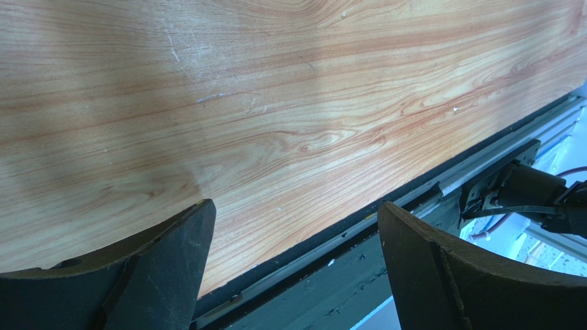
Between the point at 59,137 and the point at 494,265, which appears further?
the point at 59,137

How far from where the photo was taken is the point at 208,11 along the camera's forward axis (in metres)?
0.124

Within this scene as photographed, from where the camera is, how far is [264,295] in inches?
8.94

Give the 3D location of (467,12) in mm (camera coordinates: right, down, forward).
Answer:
(132, -115, 228)

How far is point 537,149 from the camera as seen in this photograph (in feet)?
1.480

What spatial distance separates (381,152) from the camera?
0.768ft

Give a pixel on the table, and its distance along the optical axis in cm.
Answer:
(293, 236), 21.2 cm

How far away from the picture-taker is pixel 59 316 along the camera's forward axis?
0.054m

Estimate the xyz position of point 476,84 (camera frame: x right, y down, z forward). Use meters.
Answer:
(0.171, -0.075, 0.280)

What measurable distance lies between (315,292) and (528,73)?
340 millimetres

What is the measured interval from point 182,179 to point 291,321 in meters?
0.169

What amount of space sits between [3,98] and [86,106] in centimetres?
2.2

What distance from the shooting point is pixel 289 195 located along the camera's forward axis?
0.194 m

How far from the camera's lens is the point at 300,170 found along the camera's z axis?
19.1 cm

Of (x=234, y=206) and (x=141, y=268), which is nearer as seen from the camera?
(x=141, y=268)

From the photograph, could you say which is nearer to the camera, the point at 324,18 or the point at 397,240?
the point at 397,240

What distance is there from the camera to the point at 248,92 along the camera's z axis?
0.486 ft

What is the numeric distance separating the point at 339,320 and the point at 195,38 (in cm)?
28.1
